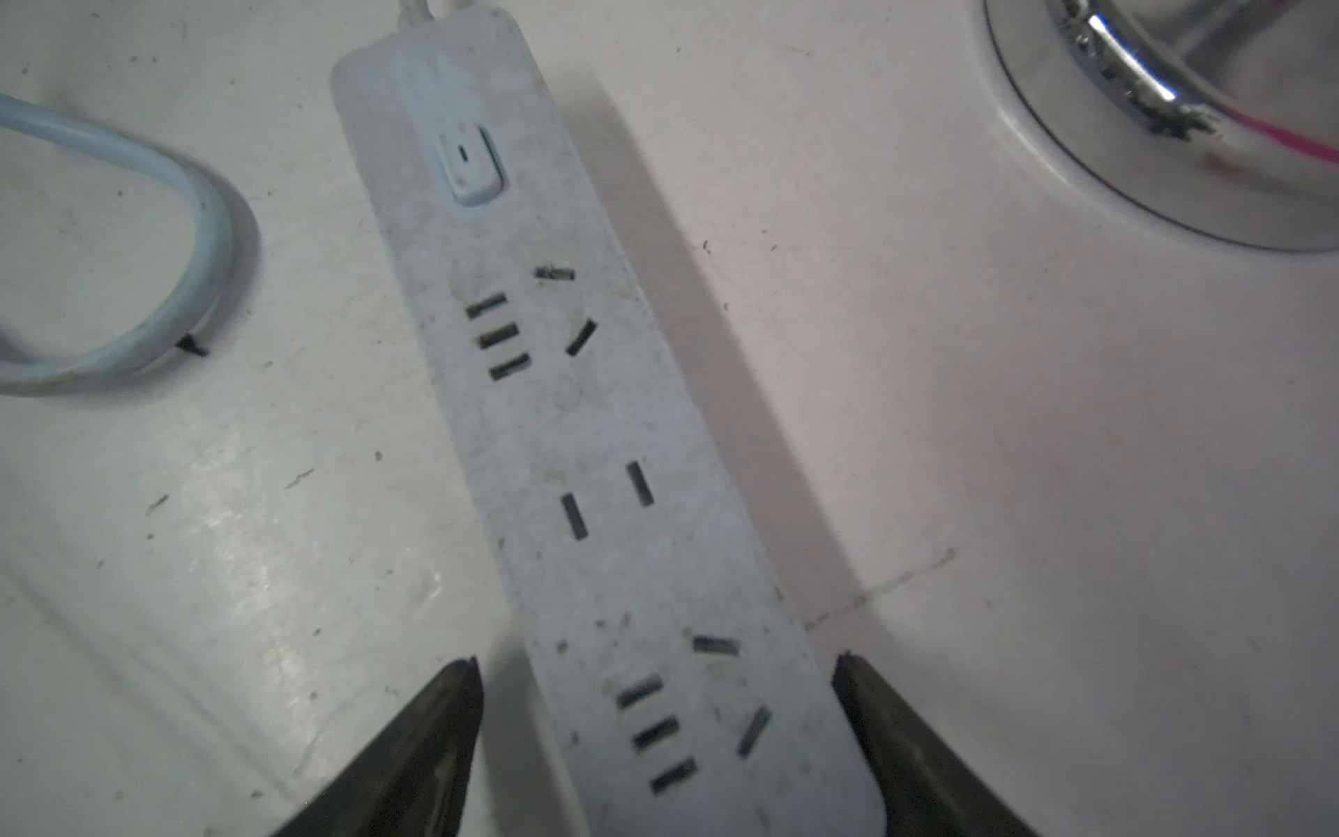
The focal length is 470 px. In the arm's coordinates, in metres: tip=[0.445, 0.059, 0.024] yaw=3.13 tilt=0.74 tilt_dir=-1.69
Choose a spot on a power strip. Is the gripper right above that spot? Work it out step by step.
Power strip: pixel (704, 734)
Where the gripper would land: (653, 683)
Gap right in the image ≈ 0.005 m
Gap up in the image ≈ -0.001 m
Image right, in the arm's axes = (cos(yaw), sin(yaw)) = (cos(3.13), sin(3.13)) = (-1.000, 0.012)
Image up, in the arm's axes = (-sin(yaw), cos(yaw)) = (-0.012, -1.000)
Move = gap right × image right + gap up × image up = 0.005 × (-1.000, 0.012) + (-0.001) × (-0.012, -1.000) = (-0.005, 0.001) m
Target = tip + move = (0.445, 0.059) + (-0.005, 0.001) = (0.440, 0.060) m
Distance to move = √((-0.005)² + 0.001²) = 0.005 m
Lined up (within 0.02 m)? 0.005 < 0.02, so yes
